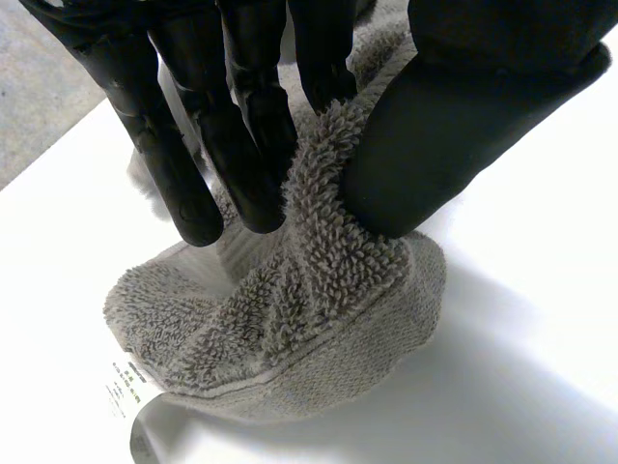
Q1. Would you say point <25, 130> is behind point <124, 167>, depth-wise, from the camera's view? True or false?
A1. true

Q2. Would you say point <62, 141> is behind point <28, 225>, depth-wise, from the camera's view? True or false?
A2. true

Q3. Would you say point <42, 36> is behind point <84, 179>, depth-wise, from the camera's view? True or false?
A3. true

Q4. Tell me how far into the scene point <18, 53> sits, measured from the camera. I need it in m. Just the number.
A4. 0.613

